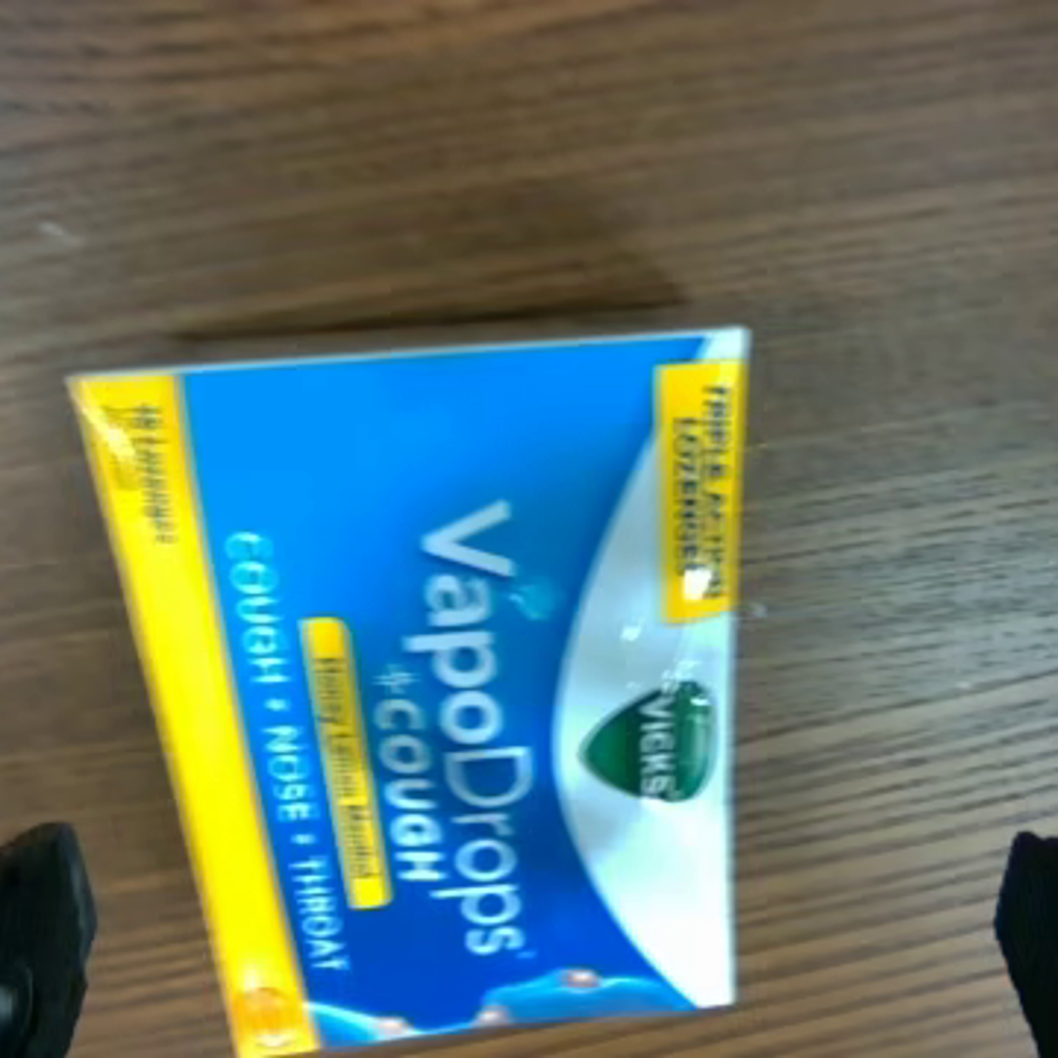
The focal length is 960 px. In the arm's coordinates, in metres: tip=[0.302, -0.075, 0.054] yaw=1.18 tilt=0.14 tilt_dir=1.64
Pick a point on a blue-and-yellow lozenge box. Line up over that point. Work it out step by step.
Blue-and-yellow lozenge box: at (424, 527)
Going straight down, the gripper lands at: (538, 699)
Offset right in the picture ≈ -0.014 m
Offset up in the picture ≈ 0.023 m
Picture right, in the arm's axes = (cos(yaw), sin(yaw)) = (cos(1.18), sin(1.18)) = (0.381, 0.925)
Picture up, in the arm's axes = (-sin(yaw), cos(yaw)) = (-0.925, 0.381)
Move = offset right × picture right + offset up × picture up = -0.014 × (0.381, 0.925) + 0.023 × (-0.925, 0.381) = (-0.027, -0.004) m
New position = tip + move = (0.302, -0.075) + (-0.027, -0.004) = (0.275, -0.079) m
Distance to move = √((-0.027)² + (-0.004)²) = 0.027 m
Already lined up (within 0.02 m)? 0.027 ≥ 0.02, so no
